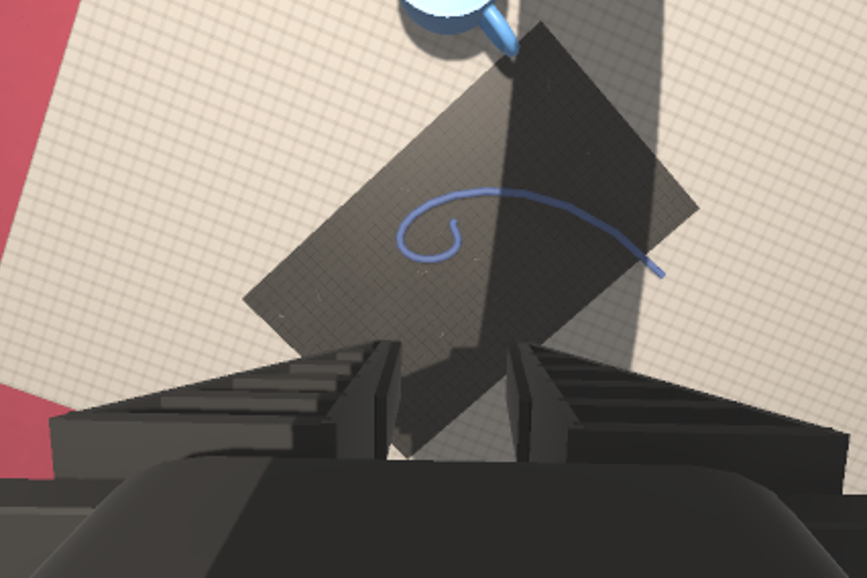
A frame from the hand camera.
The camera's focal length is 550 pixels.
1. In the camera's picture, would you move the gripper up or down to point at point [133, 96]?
Up
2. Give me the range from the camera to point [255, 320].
46.1 cm
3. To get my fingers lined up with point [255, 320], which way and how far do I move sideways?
Left: 17.0 cm
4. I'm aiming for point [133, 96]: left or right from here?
Left
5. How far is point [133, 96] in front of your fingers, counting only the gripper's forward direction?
32.2 cm
